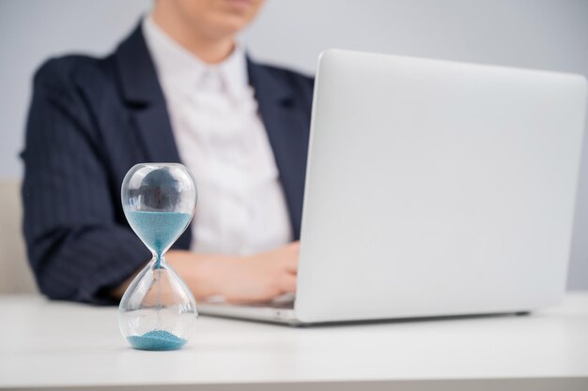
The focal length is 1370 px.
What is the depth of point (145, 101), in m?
1.699
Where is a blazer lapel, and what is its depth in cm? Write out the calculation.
Pixel: (147, 106)
Opposite edges: (128, 38), (186, 248)
Size in the image = √((186 - 128)² + (248 - 38)²) = 218 px
Physical size ≈ 27.2 cm
Distance = focal length × physical size / size in the image = 1370 × 27.2 / 218 = 170.9 cm
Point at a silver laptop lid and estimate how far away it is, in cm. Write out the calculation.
Pixel: (436, 187)
Opposite edges: (301, 255), (582, 117)
Size in the image = √((582 - 301)² + (255 - 117)²) = 313 px
Physical size ≈ 29.0 cm
Distance = focal length × physical size / size in the image = 1370 × 29.0 / 313 = 126.9 cm
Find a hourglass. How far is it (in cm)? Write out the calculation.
Pixel: (158, 281)
Opposite edges: (156, 349), (160, 163)
Size in the image = √((160 - 156)² + (349 - 163)²) = 186 px
Physical size ≈ 14.8 cm
Distance = focal length × physical size / size in the image = 1370 × 14.8 / 186 = 109.0 cm
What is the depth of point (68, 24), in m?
2.359
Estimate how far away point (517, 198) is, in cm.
131.2
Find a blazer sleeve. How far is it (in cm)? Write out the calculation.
Pixel: (72, 198)
Opposite edges: (48, 63), (91, 301)
Size in the image = √((91 - 48)² + (301 - 63)²) = 242 px
Physical size ≈ 27.6 cm
Distance = focal length × physical size / size in the image = 1370 × 27.6 / 242 = 156.2 cm
